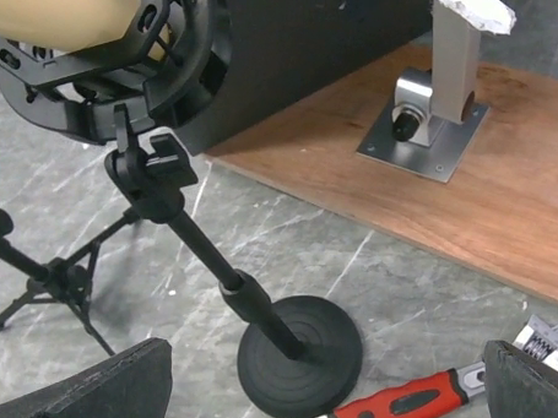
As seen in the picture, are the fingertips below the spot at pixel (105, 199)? yes
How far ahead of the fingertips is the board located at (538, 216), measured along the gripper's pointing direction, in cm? 26.1 centimeters
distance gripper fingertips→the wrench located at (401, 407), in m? 0.279 meters
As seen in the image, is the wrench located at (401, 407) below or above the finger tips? below
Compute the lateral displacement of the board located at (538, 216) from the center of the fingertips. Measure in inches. 6.8 inches to the right
